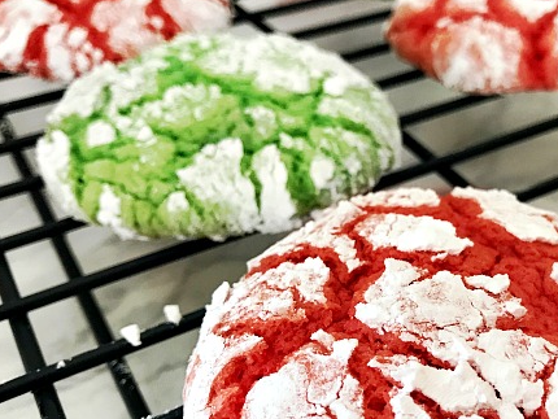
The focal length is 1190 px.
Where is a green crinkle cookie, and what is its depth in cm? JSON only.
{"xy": [217, 138], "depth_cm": 18.5}
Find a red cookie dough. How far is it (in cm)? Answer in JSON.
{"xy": [434, 387], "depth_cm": 14.3}
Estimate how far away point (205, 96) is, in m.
0.191
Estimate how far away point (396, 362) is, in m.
0.145
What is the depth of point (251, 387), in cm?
14.9
